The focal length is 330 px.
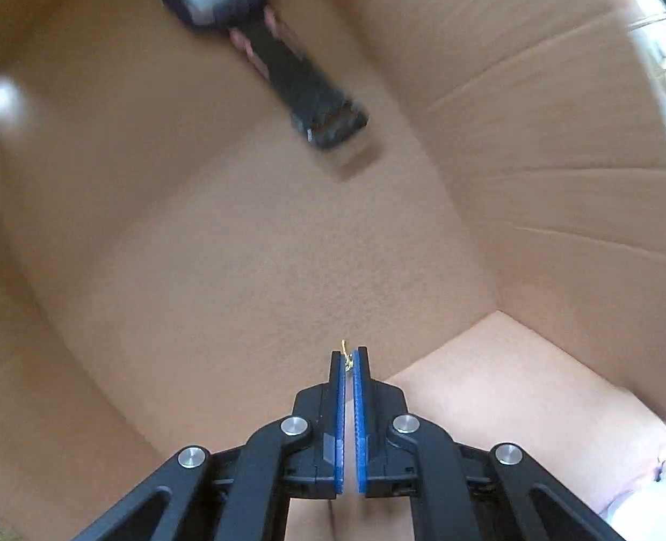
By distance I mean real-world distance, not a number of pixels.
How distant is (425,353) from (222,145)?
152 mm

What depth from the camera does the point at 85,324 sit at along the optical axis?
150 millimetres

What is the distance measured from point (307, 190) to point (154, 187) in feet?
0.248

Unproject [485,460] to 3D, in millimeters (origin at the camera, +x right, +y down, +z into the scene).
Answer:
(37, 47, 65)

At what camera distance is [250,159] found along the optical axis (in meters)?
0.143

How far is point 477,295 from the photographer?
172mm

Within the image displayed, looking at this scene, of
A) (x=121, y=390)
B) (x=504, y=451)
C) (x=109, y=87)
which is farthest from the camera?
(x=121, y=390)

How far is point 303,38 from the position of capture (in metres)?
0.131

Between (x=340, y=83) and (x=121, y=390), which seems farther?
(x=121, y=390)

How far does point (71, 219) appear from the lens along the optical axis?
0.137 metres

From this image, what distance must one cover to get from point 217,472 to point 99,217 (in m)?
0.141

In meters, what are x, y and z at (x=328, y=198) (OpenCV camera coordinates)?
(-0.002, -0.033, 0.151)

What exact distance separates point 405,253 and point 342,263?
31 millimetres

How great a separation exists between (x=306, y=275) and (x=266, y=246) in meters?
0.024

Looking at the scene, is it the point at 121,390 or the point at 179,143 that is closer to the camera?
the point at 179,143

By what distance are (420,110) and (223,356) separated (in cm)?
15.5

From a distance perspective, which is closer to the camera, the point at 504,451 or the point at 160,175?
the point at 504,451

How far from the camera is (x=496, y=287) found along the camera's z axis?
169 millimetres

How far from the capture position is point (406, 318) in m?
0.170

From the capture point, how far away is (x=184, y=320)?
0.157m

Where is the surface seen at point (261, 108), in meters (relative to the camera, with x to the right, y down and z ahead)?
(-0.033, -0.075, 0.137)

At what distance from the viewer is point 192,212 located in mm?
145

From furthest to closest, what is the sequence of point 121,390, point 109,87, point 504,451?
point 121,390
point 109,87
point 504,451
